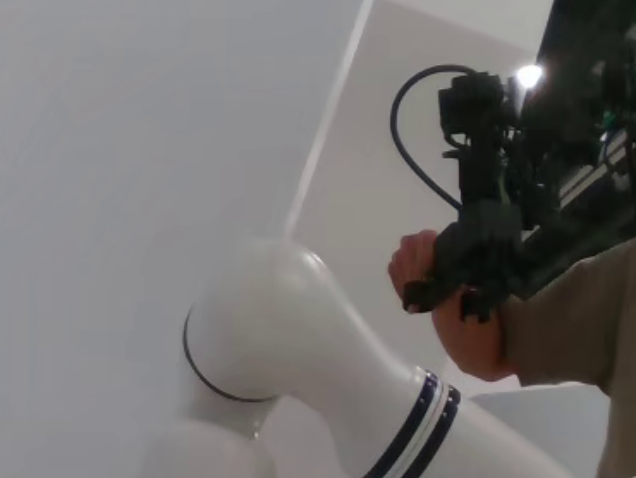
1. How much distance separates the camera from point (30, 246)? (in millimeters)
790 millimeters, roughly.
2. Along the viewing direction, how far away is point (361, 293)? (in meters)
It's roughly 1.953 meters from the lens.
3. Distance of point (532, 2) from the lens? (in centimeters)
It's about 219.6 centimeters away.
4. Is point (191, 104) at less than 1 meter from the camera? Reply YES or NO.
YES
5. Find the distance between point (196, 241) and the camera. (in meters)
0.809 meters or so.
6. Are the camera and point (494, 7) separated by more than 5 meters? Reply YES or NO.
NO
